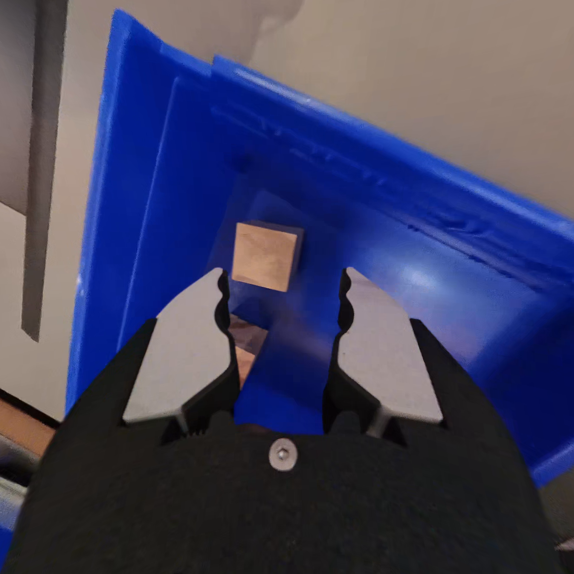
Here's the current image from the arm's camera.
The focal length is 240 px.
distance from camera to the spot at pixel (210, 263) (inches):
8.2
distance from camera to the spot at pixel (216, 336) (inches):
3.2
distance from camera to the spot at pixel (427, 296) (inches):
7.1
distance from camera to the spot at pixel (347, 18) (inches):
5.6
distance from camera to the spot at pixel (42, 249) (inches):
9.5
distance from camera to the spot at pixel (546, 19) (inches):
5.0
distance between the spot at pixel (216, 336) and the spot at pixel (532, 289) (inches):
8.3
